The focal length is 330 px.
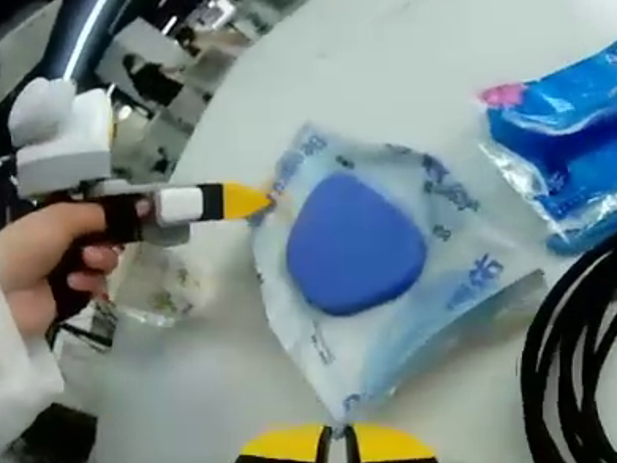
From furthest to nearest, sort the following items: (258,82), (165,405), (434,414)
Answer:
(258,82) > (165,405) > (434,414)

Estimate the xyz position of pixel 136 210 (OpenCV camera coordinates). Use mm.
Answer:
(-103, -14, 182)

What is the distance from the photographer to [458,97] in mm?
200

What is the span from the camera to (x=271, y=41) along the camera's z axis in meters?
0.82

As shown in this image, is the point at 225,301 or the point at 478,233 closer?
the point at 478,233

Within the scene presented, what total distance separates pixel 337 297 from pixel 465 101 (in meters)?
0.15

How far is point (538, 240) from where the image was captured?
0.392 ft

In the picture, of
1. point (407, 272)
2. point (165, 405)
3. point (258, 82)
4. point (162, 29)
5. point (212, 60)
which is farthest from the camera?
point (162, 29)

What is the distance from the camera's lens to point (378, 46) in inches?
12.95

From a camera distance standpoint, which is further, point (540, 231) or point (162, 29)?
point (162, 29)

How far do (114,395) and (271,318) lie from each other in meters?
0.39

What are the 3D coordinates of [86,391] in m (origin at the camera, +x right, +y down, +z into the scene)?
(-1.157, 0.771, 1.284)

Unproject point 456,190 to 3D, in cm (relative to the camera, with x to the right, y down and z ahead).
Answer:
(7.3, -2.2, 15.4)

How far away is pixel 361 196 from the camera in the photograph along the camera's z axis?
0.20 metres

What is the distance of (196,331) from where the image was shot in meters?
0.29

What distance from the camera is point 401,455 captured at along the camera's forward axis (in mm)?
73

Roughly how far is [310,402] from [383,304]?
0.222 ft

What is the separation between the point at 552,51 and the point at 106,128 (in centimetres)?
29.2

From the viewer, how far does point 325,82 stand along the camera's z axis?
0.37 m

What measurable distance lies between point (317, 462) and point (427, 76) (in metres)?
0.27

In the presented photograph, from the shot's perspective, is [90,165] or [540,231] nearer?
[540,231]

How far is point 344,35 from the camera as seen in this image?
42.9cm

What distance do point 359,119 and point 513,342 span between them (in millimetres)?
216
